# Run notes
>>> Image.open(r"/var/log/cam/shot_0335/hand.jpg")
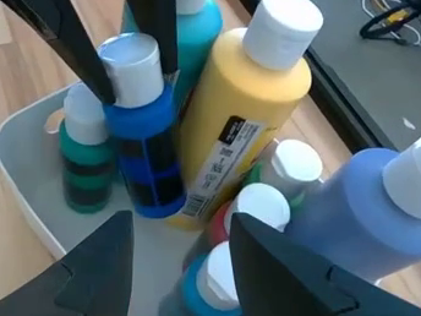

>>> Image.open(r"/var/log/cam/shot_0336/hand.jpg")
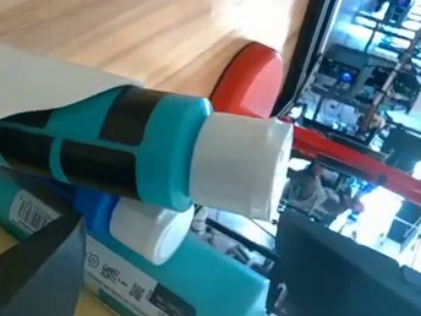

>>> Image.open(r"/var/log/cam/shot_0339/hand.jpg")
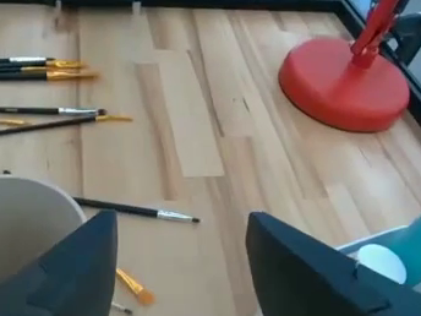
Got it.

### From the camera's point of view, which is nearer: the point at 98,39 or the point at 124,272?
The point at 124,272.

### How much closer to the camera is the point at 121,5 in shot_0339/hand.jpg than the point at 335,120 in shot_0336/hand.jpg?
443.5 cm.

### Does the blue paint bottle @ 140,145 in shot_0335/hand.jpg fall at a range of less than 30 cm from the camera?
Yes.

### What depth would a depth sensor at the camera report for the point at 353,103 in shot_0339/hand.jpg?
~45.9 cm.

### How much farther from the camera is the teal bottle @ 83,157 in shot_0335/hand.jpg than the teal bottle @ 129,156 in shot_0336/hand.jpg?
11.0 cm.

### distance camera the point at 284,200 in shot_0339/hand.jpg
~38.1 cm.

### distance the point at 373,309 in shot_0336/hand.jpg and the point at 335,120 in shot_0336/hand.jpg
~513.2 cm.

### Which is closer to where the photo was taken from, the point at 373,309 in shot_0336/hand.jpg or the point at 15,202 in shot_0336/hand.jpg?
The point at 373,309 in shot_0336/hand.jpg.

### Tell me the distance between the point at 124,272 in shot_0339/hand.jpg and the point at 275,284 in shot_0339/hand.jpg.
~22.8 cm.

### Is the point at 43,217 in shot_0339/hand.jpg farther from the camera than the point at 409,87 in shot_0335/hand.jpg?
No.

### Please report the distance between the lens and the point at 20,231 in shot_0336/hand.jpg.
~17.9 cm.

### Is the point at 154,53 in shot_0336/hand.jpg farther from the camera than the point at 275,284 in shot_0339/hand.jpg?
Yes.

